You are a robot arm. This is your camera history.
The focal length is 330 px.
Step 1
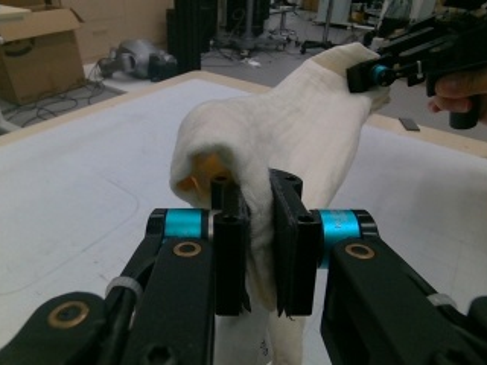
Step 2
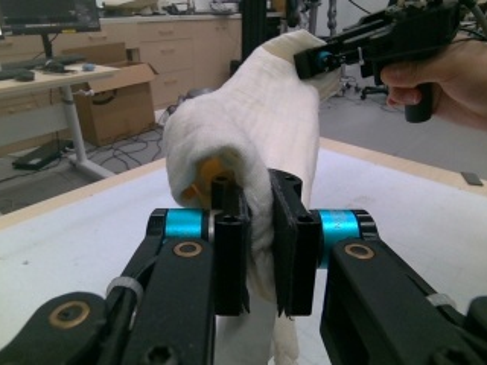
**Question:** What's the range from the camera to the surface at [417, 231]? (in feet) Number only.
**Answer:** 1.4

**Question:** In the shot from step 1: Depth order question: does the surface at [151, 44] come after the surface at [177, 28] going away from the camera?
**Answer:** yep

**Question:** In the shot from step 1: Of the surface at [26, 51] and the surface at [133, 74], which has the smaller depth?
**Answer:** surface at [26, 51]

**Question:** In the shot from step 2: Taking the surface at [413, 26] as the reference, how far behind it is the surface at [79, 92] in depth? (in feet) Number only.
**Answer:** 5.1

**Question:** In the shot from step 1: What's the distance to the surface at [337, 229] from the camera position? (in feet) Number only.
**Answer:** 0.3

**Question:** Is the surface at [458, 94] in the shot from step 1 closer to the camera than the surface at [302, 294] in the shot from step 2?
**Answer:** nope

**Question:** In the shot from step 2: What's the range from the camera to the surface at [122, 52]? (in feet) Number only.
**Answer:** 8.2

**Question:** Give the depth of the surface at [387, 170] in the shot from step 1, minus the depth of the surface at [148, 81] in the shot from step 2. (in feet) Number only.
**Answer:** -6.9

